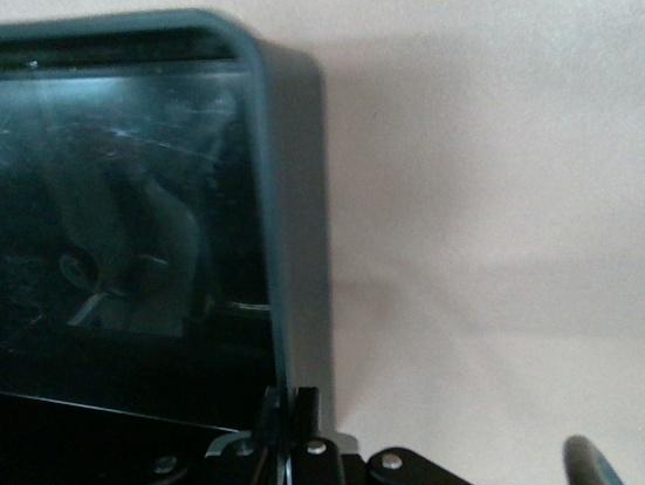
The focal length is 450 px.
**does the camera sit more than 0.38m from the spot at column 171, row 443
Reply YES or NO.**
NO

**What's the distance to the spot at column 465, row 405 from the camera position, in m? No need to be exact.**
0.24m

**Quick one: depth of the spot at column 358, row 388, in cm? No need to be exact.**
25cm

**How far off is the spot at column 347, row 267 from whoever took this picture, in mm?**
225mm

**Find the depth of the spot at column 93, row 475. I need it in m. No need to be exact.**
0.26m

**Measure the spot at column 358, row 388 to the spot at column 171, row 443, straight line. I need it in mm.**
124mm

